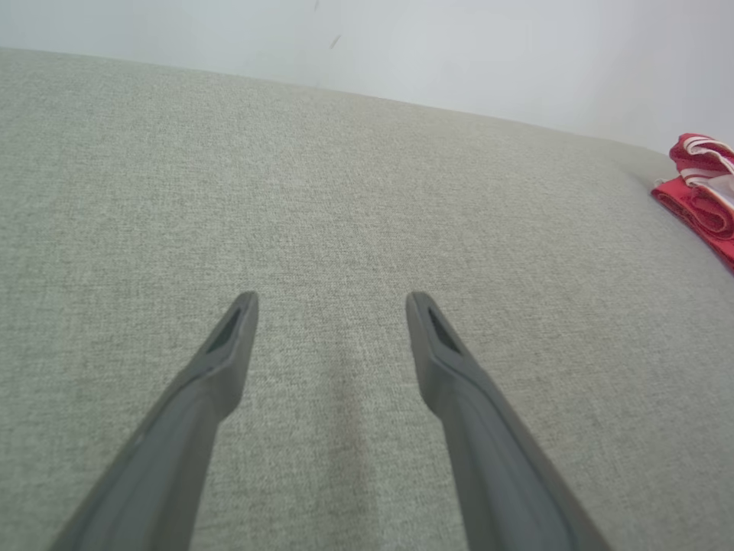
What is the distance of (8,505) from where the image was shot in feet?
0.271

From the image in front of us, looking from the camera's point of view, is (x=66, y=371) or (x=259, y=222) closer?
(x=66, y=371)

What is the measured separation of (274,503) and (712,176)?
43.3 centimetres

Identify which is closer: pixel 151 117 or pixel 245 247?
pixel 245 247

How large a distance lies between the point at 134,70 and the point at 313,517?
299mm

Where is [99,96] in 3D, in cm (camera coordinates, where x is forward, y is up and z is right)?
(20.4, 11.0, -16.3)

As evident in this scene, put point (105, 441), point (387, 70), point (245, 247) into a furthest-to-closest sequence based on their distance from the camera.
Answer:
1. point (387, 70)
2. point (245, 247)
3. point (105, 441)

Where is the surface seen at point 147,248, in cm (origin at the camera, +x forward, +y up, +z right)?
(14.0, 1.1, -8.8)

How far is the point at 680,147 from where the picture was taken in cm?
35.8

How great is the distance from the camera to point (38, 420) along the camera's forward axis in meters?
0.095

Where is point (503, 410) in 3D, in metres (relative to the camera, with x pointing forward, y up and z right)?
(0.070, -0.024, 0.024)

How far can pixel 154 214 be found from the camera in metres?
0.152

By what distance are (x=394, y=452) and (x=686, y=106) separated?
3.310 ft

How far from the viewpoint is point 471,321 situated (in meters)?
0.173

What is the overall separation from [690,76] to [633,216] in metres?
0.668

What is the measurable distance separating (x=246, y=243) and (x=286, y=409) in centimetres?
7.3

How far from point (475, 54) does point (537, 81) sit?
5.41 inches

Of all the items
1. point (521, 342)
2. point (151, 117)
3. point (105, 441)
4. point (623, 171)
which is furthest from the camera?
point (623, 171)

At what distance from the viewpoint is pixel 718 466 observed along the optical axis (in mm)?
179

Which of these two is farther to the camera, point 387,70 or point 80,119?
point 387,70

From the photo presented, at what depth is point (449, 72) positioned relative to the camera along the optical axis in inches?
22.09

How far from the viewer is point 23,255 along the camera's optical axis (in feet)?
0.398

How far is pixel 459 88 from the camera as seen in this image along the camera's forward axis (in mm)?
588
